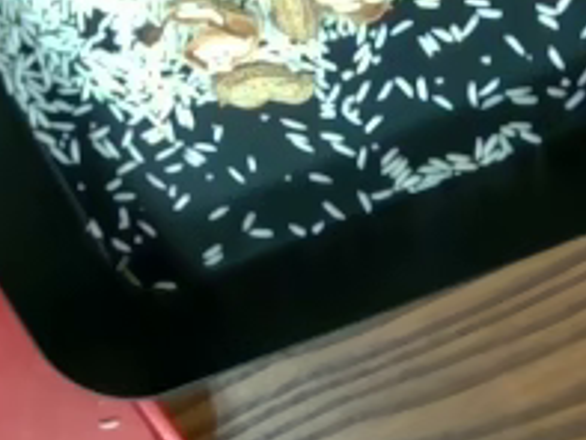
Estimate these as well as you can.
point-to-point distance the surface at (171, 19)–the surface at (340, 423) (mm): 135
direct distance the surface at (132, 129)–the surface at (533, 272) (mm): 120
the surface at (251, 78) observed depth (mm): 256
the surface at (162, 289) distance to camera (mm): 287
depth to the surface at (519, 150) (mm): 259
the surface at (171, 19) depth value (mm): 250
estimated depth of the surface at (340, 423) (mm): 305
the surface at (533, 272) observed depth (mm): 277
